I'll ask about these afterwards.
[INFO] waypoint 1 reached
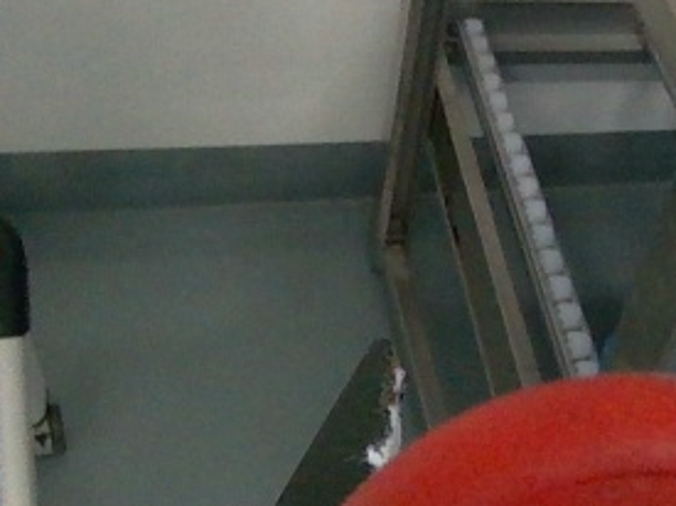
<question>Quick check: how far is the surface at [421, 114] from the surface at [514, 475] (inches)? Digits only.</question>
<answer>45.9</answer>
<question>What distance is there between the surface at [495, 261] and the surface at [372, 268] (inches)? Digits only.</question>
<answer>15.8</answer>
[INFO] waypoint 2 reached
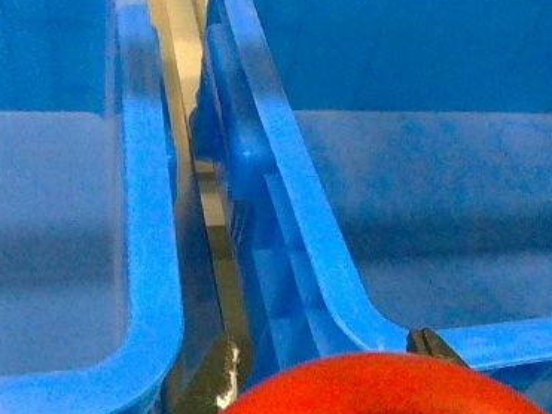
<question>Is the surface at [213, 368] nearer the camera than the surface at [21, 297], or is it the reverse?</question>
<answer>surface at [213, 368]</answer>
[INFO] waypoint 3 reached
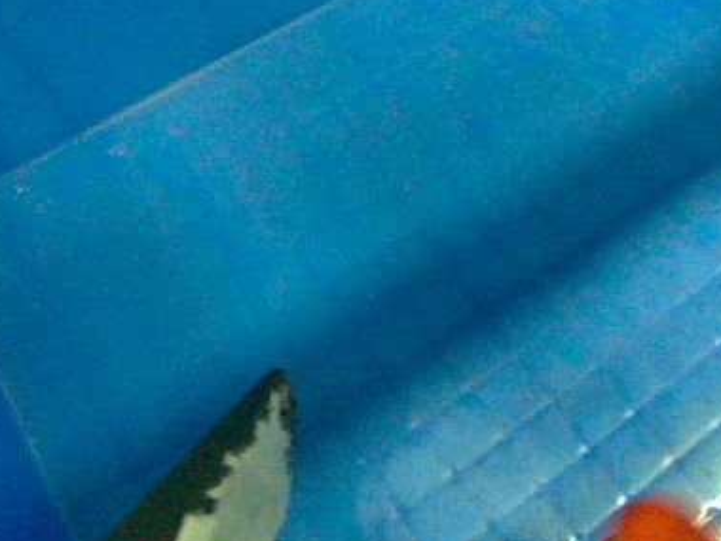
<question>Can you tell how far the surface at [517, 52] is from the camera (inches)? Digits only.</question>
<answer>12.3</answer>
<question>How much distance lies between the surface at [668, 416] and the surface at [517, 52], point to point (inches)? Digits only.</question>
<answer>6.2</answer>
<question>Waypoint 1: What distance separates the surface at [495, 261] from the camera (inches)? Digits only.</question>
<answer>41.8</answer>
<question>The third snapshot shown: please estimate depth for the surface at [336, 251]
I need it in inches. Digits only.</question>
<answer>11.3</answer>
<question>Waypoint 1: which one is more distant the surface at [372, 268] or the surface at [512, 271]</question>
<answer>surface at [372, 268]</answer>
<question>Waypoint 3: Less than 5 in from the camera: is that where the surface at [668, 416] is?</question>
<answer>No</answer>
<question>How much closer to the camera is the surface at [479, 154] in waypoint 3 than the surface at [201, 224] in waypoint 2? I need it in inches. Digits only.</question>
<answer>3.7</answer>
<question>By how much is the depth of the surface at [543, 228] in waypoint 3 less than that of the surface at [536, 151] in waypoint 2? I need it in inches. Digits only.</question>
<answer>9.8</answer>
